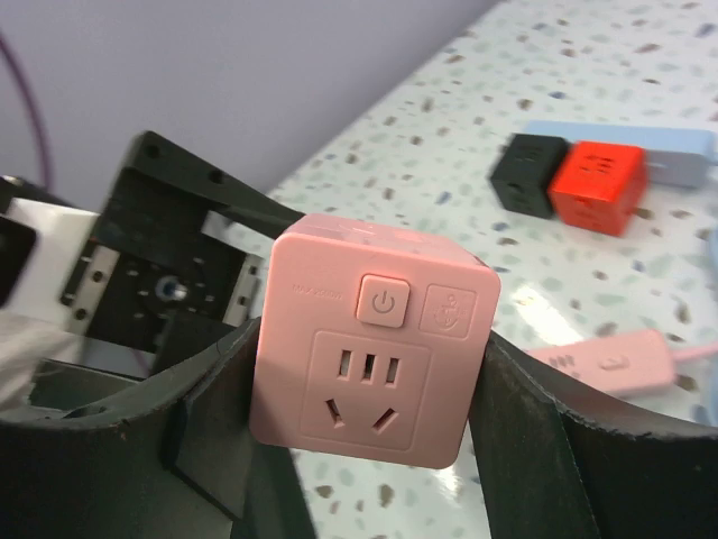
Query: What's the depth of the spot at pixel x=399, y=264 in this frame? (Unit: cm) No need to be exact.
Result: It's 11 cm away.
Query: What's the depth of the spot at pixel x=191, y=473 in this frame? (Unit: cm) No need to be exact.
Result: It's 8 cm away.
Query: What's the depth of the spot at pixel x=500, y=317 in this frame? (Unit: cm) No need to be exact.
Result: It's 43 cm away.
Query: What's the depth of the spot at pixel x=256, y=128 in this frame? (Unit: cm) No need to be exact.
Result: It's 71 cm away.
